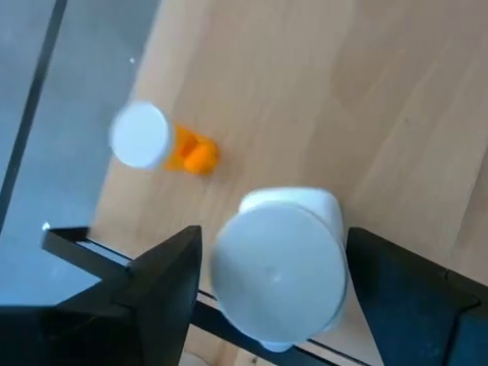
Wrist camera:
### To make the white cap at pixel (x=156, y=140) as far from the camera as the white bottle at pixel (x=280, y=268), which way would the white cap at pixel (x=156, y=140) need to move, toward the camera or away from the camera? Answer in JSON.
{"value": "toward the camera"}

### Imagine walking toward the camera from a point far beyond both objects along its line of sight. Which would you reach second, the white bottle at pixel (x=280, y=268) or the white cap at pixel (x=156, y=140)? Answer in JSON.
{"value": "the white bottle"}

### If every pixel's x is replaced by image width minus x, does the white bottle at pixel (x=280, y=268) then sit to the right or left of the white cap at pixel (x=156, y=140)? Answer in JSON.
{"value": "left"}

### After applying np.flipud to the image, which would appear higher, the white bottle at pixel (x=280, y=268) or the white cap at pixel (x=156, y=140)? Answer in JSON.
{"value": "the white bottle"}

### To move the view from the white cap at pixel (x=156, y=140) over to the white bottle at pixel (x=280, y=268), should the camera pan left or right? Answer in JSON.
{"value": "right"}

